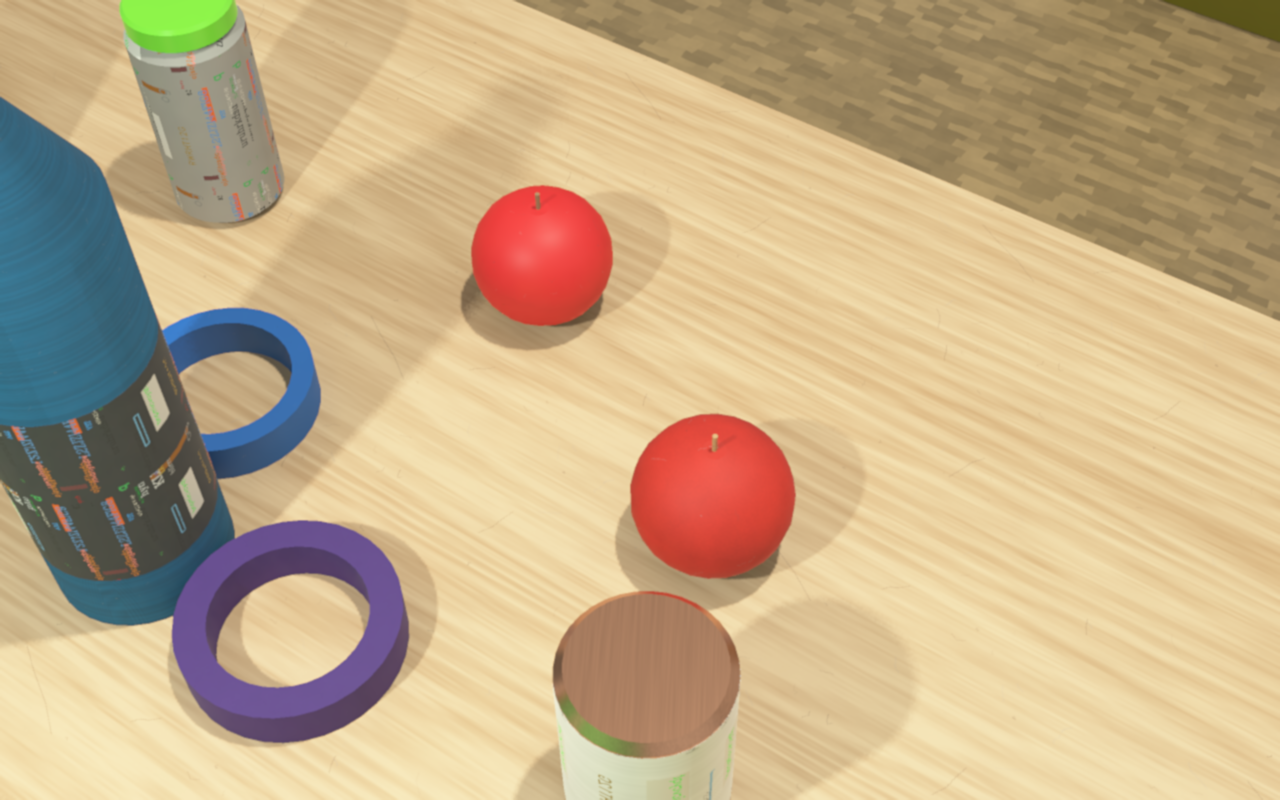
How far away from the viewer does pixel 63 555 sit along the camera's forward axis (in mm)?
709

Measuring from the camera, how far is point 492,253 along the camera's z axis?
0.827 metres

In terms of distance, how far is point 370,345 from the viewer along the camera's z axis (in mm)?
864

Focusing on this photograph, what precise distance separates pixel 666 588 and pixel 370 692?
15.0 centimetres

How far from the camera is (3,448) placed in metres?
0.648

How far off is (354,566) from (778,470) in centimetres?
20.6

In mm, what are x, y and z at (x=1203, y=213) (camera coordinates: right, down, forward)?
(742, -246, 2059)

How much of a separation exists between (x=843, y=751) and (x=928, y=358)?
243 millimetres

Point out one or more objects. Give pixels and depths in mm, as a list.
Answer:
- can [646, 701]: 601 mm

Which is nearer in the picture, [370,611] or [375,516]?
[370,611]

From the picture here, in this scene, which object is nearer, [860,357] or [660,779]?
[660,779]

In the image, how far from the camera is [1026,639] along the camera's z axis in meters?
0.743

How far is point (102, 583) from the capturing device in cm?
72.3

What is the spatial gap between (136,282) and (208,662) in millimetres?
184

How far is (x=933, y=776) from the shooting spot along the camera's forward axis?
69.9 centimetres

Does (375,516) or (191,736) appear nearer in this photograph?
(191,736)

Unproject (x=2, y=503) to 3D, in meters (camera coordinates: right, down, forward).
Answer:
(-0.326, 0.053, 0.799)

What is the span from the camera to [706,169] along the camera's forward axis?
95.1cm
